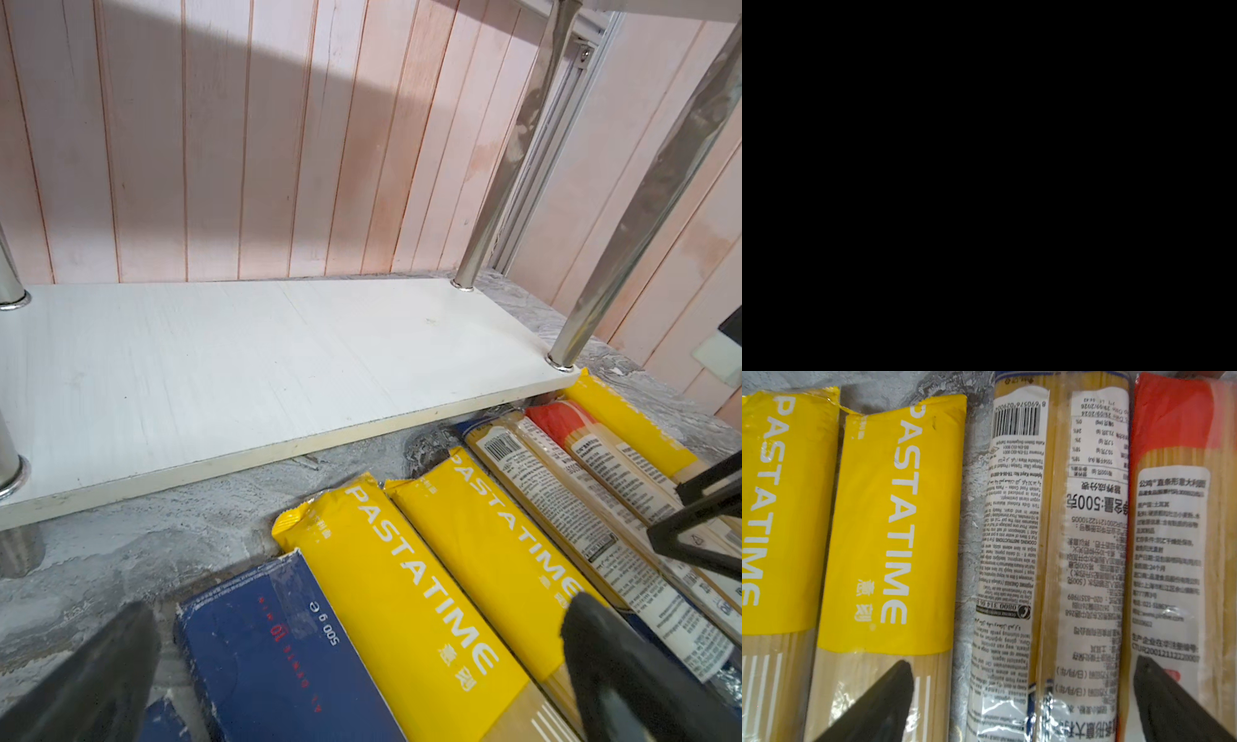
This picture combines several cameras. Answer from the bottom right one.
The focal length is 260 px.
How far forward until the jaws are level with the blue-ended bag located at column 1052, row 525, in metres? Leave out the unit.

0.068

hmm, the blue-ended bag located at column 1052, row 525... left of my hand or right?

right

